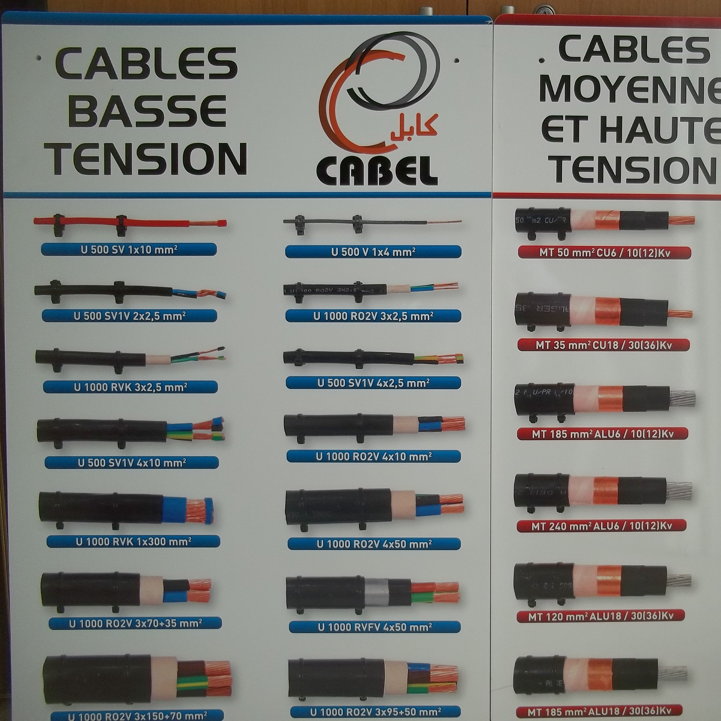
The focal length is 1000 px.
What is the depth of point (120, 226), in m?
0.993
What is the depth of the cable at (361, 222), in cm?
101.1
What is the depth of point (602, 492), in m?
1.002
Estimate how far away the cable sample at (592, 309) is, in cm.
100.5
